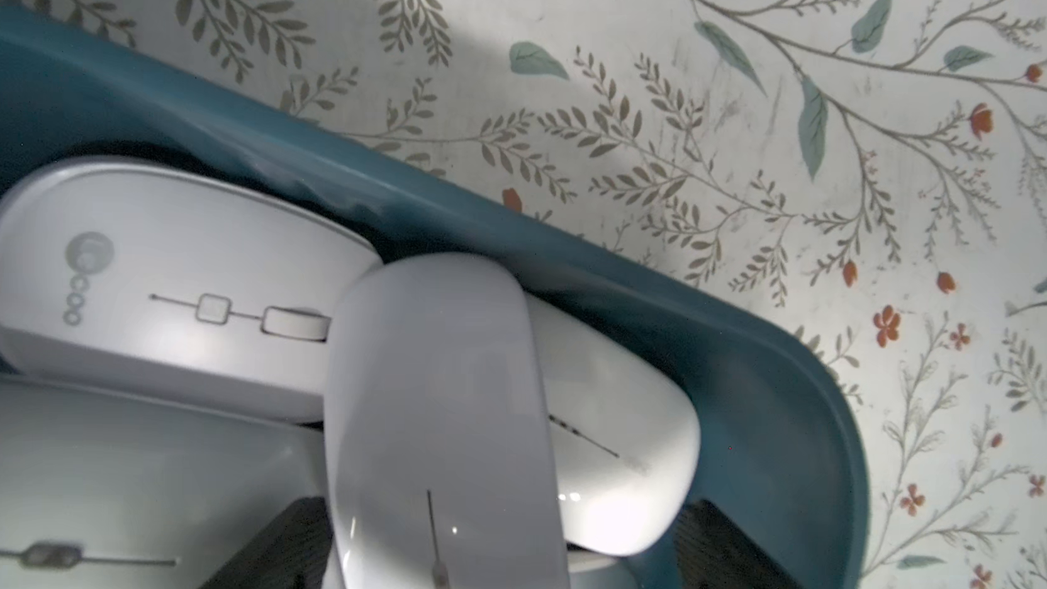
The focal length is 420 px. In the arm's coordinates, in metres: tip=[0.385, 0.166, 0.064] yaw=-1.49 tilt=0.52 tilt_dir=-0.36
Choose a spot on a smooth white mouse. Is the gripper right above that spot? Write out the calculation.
Smooth white mouse: at (445, 421)
Where the gripper would land: (510, 521)
Gap right in the image ≈ -0.014 m
Gap up in the image ≈ 0.021 m
Image right, in the arm's axes = (cos(yaw), sin(yaw)) = (cos(-1.49), sin(-1.49)) = (0.081, -0.997)
Image up, in the arm's axes = (-sin(yaw), cos(yaw)) = (0.997, 0.081)
Move = gap right × image right + gap up × image up = -0.014 × (0.081, -0.997) + 0.021 × (0.997, 0.081) = (0.020, 0.016) m
Goal = tip + move = (0.385, 0.166) + (0.020, 0.016) = (0.405, 0.182) m
Distance to move = √(0.020² + 0.016²) = 0.026 m
Lined up (within 0.02 m)? 0.026 ≥ 0.02, so no
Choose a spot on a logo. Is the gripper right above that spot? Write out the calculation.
Logo: at (90, 252)
Where the gripper would land: (510, 521)
Gap right in the image ≈ -0.094 m
Gap up in the image ≈ 0.056 m
Image right, in the arm's axes = (cos(yaw), sin(yaw)) = (cos(-1.49), sin(-1.49)) = (0.081, -0.997)
Image up, in the arm's axes = (-sin(yaw), cos(yaw)) = (0.997, 0.081)
Move = gap right × image right + gap up × image up = -0.094 × (0.081, -0.997) + 0.056 × (0.997, 0.081) = (0.048, 0.098) m
Goal = tip + move = (0.385, 0.166) + (0.048, 0.098) = (0.433, 0.264) m
Distance to move = √(0.048² + 0.098²) = 0.109 m
Lined up (within 0.02 m)? 0.109 ≥ 0.02, so no
